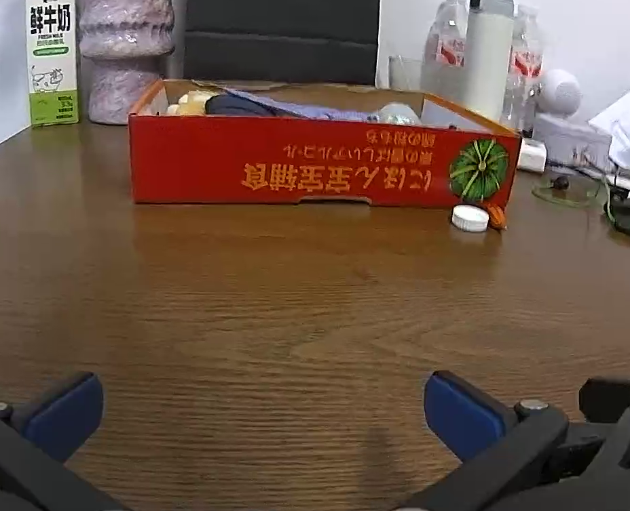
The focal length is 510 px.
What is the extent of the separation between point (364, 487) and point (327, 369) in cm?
6.8

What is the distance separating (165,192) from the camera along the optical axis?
14.83 inches

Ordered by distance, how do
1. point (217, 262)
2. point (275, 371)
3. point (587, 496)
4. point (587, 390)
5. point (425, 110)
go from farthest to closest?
point (425, 110) > point (217, 262) > point (275, 371) > point (587, 390) > point (587, 496)

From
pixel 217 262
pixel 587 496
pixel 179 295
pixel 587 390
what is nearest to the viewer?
pixel 587 496

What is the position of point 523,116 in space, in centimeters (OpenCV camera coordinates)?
(34.5, -22.5, 75.9)

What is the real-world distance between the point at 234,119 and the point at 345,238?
118mm

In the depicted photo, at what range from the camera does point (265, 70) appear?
631 mm

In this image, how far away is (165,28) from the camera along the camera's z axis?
23.77 inches

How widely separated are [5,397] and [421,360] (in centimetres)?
18.9

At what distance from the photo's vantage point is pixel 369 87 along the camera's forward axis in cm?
59.3

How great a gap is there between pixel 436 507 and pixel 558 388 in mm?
186

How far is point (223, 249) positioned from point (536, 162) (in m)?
0.432

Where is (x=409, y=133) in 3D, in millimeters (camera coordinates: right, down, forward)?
(75, -96, 387)

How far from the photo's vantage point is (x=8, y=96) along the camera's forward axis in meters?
0.691

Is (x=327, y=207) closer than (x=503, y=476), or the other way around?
(x=503, y=476)

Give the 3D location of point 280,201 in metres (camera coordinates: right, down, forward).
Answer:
(-0.027, -0.043, 0.398)

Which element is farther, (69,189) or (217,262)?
(69,189)

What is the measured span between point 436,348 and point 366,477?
92 mm

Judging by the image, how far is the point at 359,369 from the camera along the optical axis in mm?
225

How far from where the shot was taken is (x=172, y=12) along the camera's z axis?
2.013 ft

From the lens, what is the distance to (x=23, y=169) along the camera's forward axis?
44.6 cm

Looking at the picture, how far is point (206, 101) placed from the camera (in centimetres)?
47.7

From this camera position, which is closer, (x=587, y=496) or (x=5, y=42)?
(x=587, y=496)
